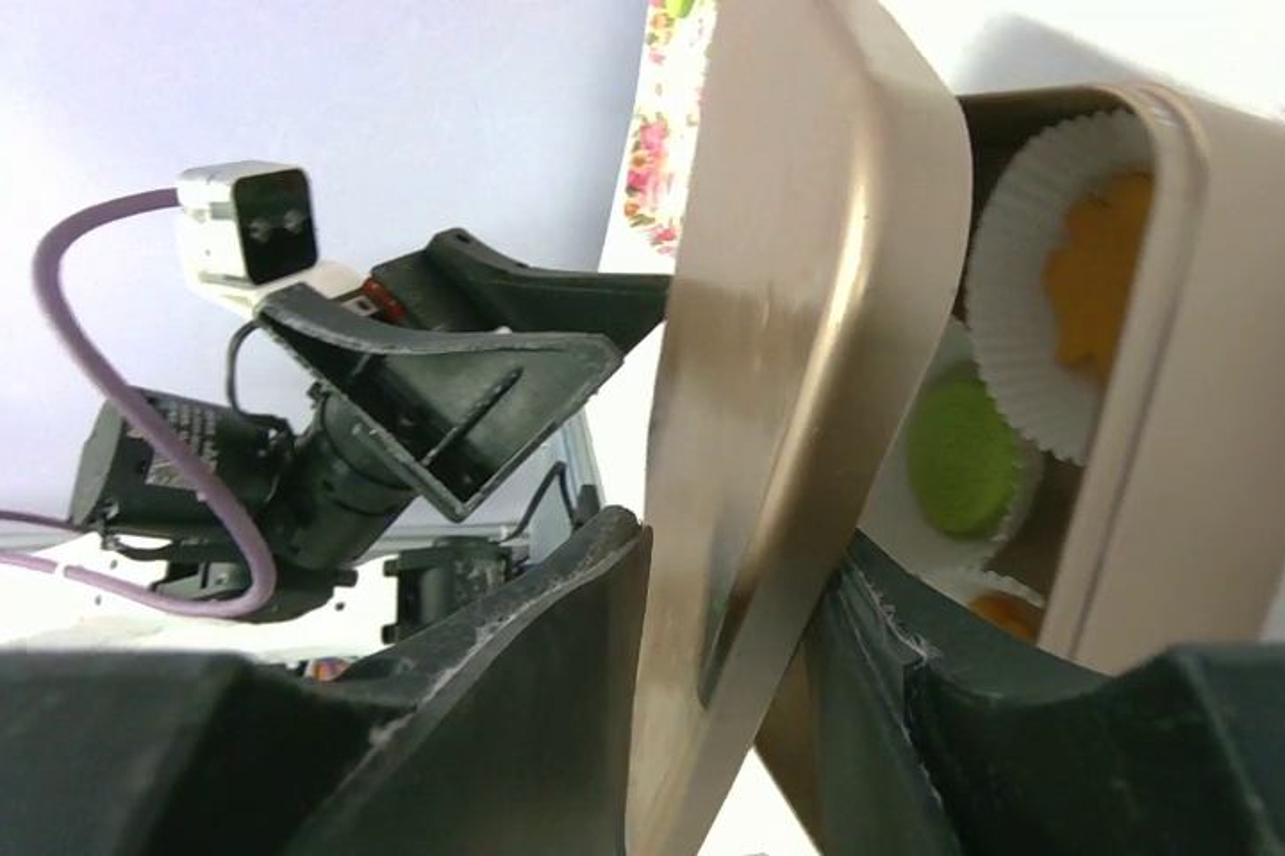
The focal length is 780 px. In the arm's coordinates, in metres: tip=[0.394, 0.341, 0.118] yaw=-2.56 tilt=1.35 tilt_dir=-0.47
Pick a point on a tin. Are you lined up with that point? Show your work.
Tin: at (1234, 357)
Going straight down, the gripper lands at: (719, 522)
Offset right in the picture ≈ 0.061 m
Offset up in the picture ≈ 0.026 m
Picture right, in the arm's axes = (cos(yaw), sin(yaw)) = (cos(-2.56), sin(-2.56)) = (-0.836, -0.549)
Picture up, in the arm's axes = (-sin(yaw), cos(yaw)) = (0.549, -0.836)
Move = offset right × picture right + offset up × picture up = 0.061 × (-0.836, -0.549) + 0.026 × (0.549, -0.836) = (-0.037, -0.055) m
Target = tip + move = (0.394, 0.341) + (-0.037, -0.055) = (0.357, 0.286) m
Distance to move = √((-0.037)² + (-0.055)²) = 0.066 m
Lined up (within 0.02 m)? 0.066 ≥ 0.02, so no
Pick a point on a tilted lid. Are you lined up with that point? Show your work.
Tilted lid: at (787, 321)
Going straight down, the gripper lands at: (719, 522)
Offset right in the picture ≈ 0.042 m
Offset up in the picture ≈ 0.027 m
Picture right, in the arm's axes = (cos(yaw), sin(yaw)) = (cos(-2.56), sin(-2.56)) = (-0.836, -0.549)
Picture up, in the arm's axes = (-sin(yaw), cos(yaw)) = (0.549, -0.836)
Move = offset right × picture right + offset up × picture up = 0.042 × (-0.836, -0.549) + 0.027 × (0.549, -0.836) = (-0.020, -0.046) m
Target = tip + move = (0.394, 0.341) + (-0.020, -0.046) = (0.374, 0.295) m
Distance to move = √((-0.020)² + (-0.046)²) = 0.050 m
Lined up (within 0.02 m)? 0.050 ≥ 0.02, so no
